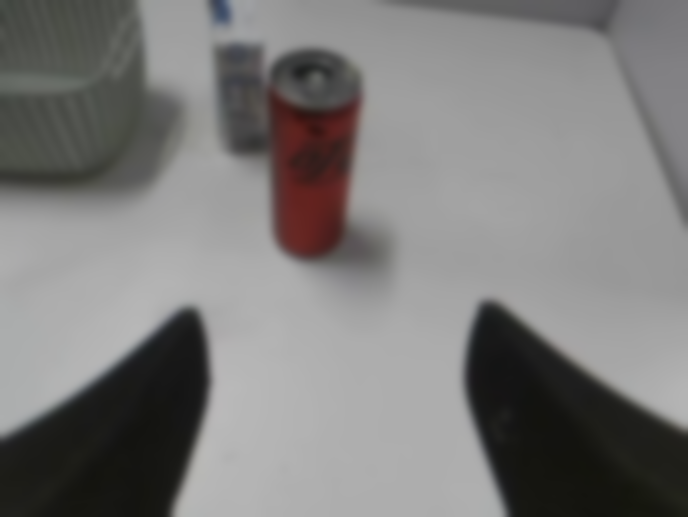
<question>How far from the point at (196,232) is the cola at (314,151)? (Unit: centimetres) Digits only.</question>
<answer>14.2</answer>
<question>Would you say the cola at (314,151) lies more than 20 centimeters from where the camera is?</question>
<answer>yep</answer>
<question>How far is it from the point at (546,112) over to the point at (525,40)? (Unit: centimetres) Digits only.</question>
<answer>13.9</answer>
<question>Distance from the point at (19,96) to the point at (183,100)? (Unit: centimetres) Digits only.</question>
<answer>17.6</answer>
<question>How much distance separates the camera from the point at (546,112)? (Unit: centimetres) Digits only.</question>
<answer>52.1</answer>
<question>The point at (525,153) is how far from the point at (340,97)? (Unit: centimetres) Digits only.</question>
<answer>25.5</answer>
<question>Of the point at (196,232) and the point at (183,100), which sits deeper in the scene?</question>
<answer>point at (183,100)</answer>
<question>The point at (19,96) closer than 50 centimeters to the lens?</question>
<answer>yep</answer>
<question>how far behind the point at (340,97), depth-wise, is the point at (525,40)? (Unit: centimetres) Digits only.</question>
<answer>33.0</answer>
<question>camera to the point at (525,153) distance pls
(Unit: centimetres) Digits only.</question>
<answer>47.7</answer>
